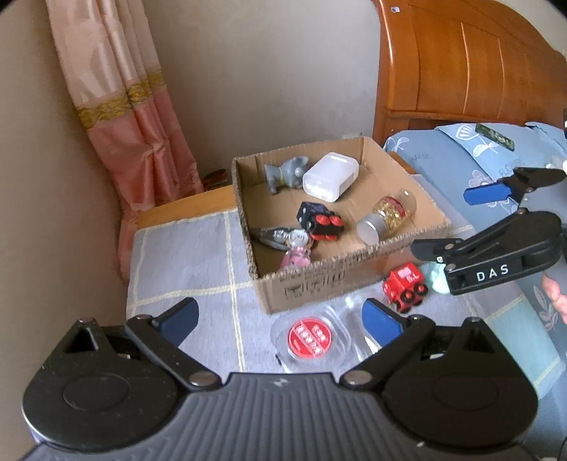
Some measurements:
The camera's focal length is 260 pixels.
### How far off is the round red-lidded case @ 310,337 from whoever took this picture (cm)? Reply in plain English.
24.9 centimeters or so.

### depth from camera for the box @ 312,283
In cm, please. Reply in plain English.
The depth is 28.0 centimeters.

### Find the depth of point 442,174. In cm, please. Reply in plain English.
64.2 centimeters, roughly.

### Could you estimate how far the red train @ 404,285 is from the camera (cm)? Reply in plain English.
The depth is 28.8 centimeters.

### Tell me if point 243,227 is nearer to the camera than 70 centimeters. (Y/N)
Y

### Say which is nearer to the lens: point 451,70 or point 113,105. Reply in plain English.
Point 113,105, it seems.

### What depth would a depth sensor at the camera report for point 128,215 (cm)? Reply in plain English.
Looks like 67.6 centimeters.

